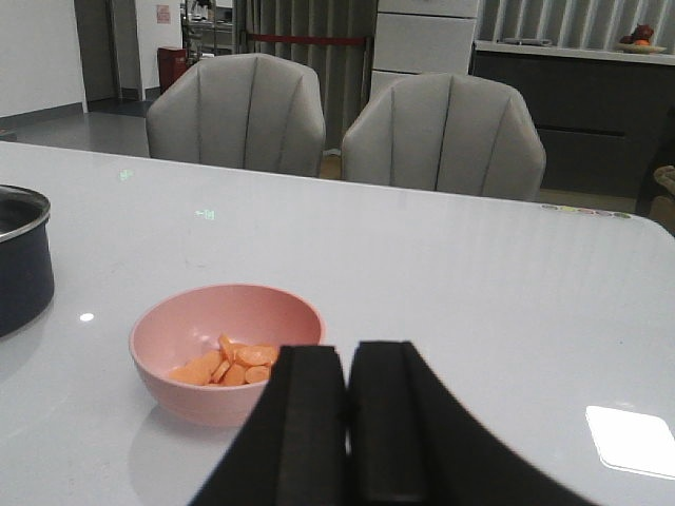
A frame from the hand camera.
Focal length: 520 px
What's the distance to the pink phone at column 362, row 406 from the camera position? The camera can't see the pink phone from here.
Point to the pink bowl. column 216, row 353
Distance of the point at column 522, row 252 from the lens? Judging by eye, the point at column 522, row 252 is 69.6 centimetres from the camera.
